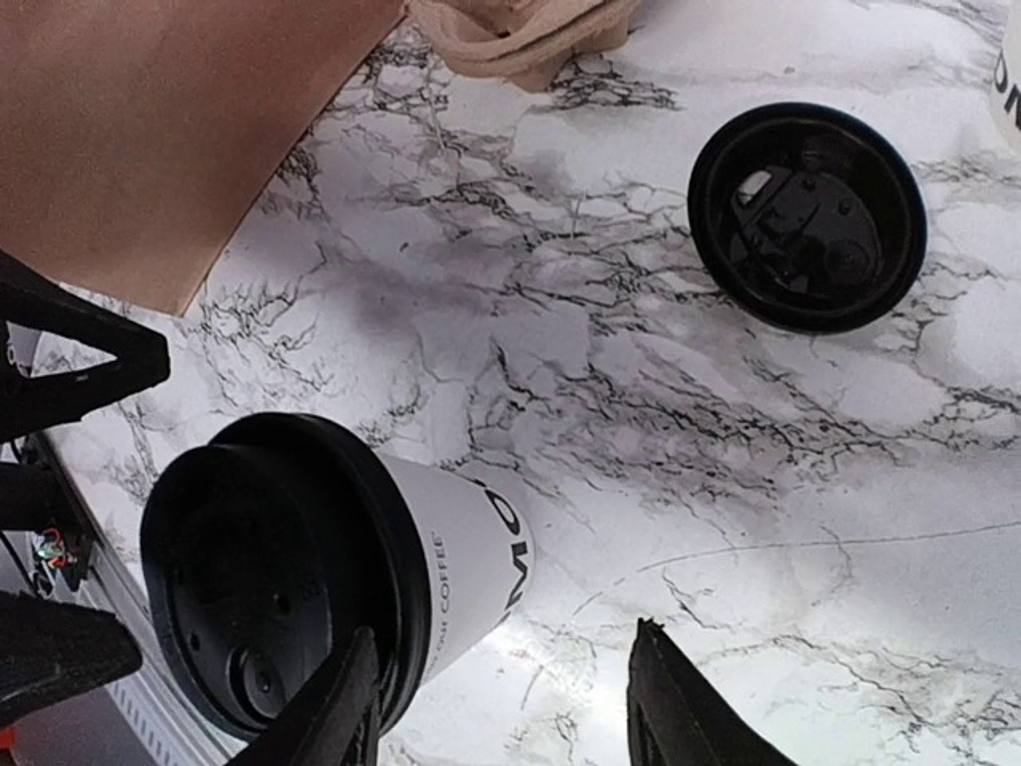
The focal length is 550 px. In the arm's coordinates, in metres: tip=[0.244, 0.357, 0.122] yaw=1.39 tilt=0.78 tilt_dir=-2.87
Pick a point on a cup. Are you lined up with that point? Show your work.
Cup: at (292, 538)
Spot straight below the gripper: (618, 579)
Gap right in the image ≈ -0.037 m
Gap up in the image ≈ 0.022 m
Image right, in the arm's axes = (cos(yaw), sin(yaw)) = (cos(1.39), sin(1.39)) = (0.180, 0.984)
Image up, in the arm's axes = (-sin(yaw), cos(yaw)) = (-0.984, 0.180)
Move = gap right · image right + gap up · image up = -0.037 · (0.180, 0.984) + 0.022 · (-0.984, 0.180) = (-0.028, -0.032) m
Target = tip + move = (0.244, 0.357) + (-0.028, -0.032) = (0.216, 0.325) m
Distance to move = √((-0.028)² + (-0.032)²) = 0.043 m
Lined up (within 0.02 m)? 0.043 ≥ 0.02, so no
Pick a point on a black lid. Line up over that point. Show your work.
Black lid: at (806, 208)
Spot straight below the gripper: (618, 579)
Gap right in the image ≈ 0.085 m
Gap up in the image ≈ 0.131 m
Image right, in the arm's axes = (cos(yaw), sin(yaw)) = (cos(1.39), sin(1.39)) = (0.180, 0.984)
Image up, in the arm's axes = (-sin(yaw), cos(yaw)) = (-0.984, 0.180)
Move = gap right · image right + gap up · image up = 0.085 · (0.180, 0.984) + 0.131 · (-0.984, 0.180) = (-0.114, 0.107) m
Target = tip + move = (0.244, 0.357) + (-0.114, 0.107) = (0.130, 0.464) m
Distance to move = √((-0.114)² + 0.107²) = 0.156 m
Lined up before the move (within 0.02 m)? 0.156 ≥ 0.02, so no
